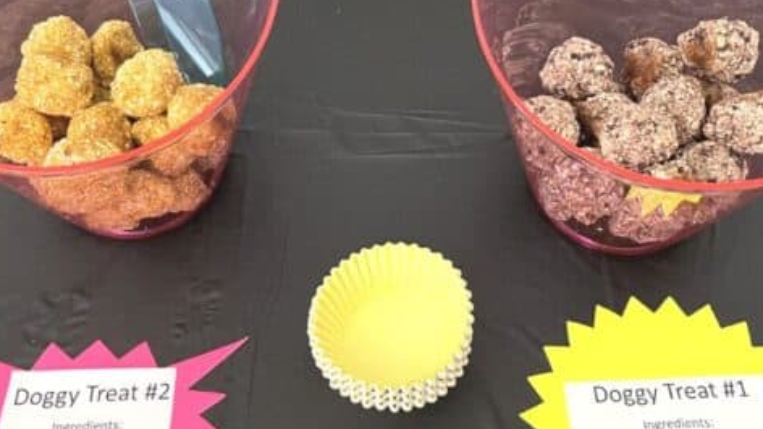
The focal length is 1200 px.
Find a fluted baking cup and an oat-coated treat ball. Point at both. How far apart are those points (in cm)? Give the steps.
Fluted baking cup: pixel (392, 327), depth ≈ 48.7 cm
Oat-coated treat ball: pixel (703, 164), depth ≈ 46.3 cm
Offset across the image ≈ 13.7 cm
Depth offset = 48.7 - 46.3 = 2.4 cm
Distance = √(offset across the image² + depth offset²) = √(13.7² + 2.4²) = 13.9 cm
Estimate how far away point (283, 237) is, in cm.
51.9
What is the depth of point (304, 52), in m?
0.572
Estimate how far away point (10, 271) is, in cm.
51.5
